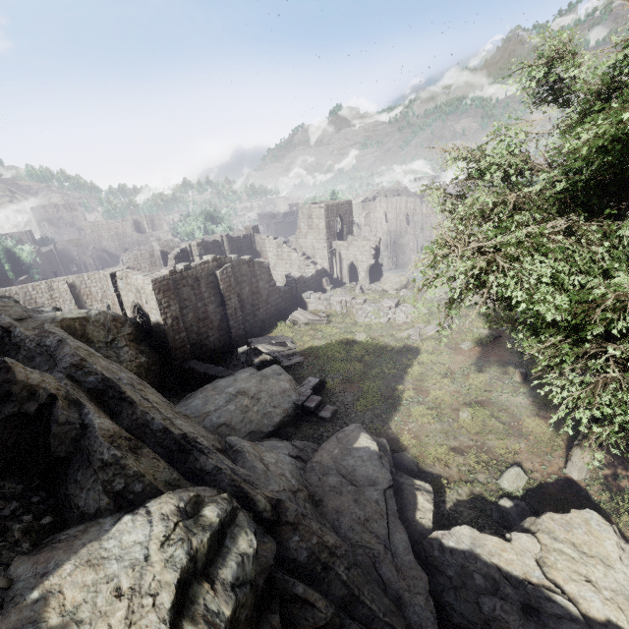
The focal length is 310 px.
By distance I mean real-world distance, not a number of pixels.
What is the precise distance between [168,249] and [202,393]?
36.1 metres

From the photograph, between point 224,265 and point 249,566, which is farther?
point 224,265

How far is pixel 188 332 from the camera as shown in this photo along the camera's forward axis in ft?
71.2

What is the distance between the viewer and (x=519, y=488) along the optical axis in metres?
10.6

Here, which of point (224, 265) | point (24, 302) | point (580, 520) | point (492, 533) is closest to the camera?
point (580, 520)

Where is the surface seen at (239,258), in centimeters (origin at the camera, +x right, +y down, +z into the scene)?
(-594, -439, 2484)

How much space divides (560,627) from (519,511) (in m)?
3.78

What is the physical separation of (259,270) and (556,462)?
22.6 meters

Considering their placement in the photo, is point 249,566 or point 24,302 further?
point 24,302

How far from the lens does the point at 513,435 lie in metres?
12.9

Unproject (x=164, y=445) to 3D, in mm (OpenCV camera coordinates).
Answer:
(-3796, 3323, 7965)

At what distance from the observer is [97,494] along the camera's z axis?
17.5ft

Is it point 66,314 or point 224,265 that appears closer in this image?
point 66,314

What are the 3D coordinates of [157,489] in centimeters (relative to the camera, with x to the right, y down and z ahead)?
(-288, 323, 579)

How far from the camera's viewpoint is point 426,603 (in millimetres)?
6691

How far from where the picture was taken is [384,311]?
2714 centimetres

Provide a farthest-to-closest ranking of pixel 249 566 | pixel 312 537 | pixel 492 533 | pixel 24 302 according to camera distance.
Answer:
pixel 24 302 → pixel 492 533 → pixel 312 537 → pixel 249 566

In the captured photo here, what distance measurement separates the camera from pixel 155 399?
10688 mm

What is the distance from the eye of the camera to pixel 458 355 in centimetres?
1936

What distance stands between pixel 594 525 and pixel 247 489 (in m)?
7.92

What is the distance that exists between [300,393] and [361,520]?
829 cm

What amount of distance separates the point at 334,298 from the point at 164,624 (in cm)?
2684

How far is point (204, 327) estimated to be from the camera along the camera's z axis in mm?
22812
